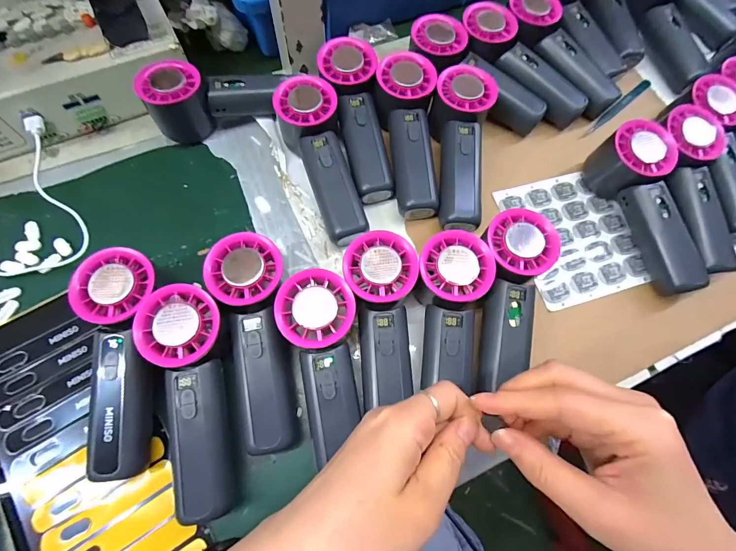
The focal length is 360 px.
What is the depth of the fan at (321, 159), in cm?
33.7
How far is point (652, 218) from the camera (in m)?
0.299
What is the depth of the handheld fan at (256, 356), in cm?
27.0
